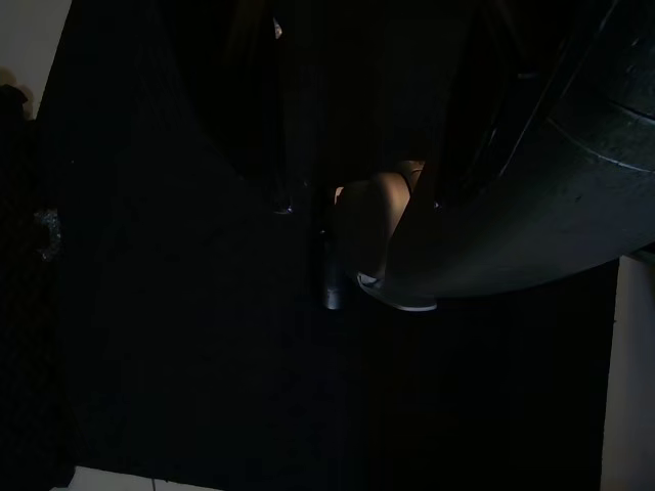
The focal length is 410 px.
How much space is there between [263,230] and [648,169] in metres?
0.53

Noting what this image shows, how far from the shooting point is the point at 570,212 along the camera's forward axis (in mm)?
136

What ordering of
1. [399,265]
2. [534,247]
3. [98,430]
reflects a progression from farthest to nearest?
[98,430]
[399,265]
[534,247]

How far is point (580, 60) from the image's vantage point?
2.64 inches

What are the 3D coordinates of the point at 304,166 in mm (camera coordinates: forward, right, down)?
(612, -38, -130)

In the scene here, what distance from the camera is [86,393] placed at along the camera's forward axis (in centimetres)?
54.1

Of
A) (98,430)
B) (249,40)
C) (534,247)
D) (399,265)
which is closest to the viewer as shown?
(249,40)

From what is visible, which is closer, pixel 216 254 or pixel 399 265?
pixel 399 265

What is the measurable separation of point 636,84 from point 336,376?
54.9cm

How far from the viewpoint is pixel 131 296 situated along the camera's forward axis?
576 mm

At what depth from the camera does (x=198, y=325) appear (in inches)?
22.93

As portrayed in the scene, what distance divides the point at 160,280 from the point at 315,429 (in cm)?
31.2

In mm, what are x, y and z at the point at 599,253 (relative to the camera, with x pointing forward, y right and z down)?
(159, 108, 1)

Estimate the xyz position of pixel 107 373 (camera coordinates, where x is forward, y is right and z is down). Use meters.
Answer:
(0.554, -0.308, 0.170)

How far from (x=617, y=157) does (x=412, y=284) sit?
135mm

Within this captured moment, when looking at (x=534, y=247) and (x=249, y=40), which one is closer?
(x=249, y=40)

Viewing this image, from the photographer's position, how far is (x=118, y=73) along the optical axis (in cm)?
59.6

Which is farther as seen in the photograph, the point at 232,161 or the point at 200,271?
the point at 200,271

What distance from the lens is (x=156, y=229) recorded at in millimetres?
587

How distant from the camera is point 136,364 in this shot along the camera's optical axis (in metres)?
0.56

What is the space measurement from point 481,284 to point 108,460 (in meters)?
0.58

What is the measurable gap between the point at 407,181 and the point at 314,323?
0.37 meters

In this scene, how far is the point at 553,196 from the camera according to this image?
0.435 feet
